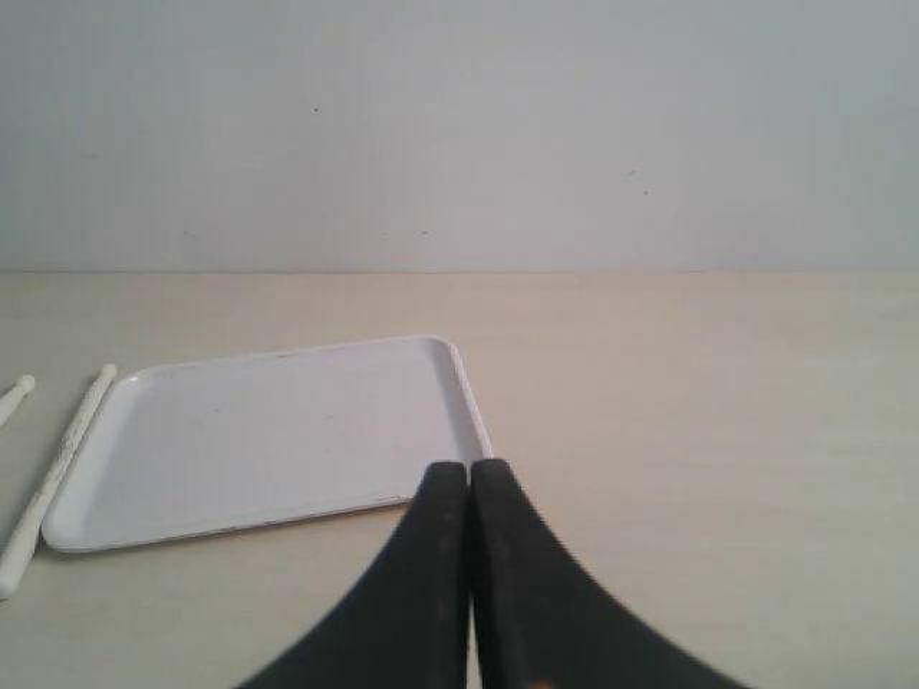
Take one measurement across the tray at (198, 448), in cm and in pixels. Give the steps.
Real span ≈ 26.6 cm
Opposite edges: (72, 467), (475, 405)
Apparent span = √((475 - 72)² + (467 - 405)²) = 408 px
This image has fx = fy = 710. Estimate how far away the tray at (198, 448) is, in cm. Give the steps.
Distance = focal length · real span / apparent span = 710 · 26.6 / 408 = 46.3 cm
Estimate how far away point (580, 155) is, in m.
0.641
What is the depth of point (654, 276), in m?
0.681
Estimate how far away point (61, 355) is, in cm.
60.0
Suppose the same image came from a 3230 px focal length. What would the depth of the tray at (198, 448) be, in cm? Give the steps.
Distance = focal length · real span / apparent span = 3230 · 26.6 / 408 = 210.6 cm
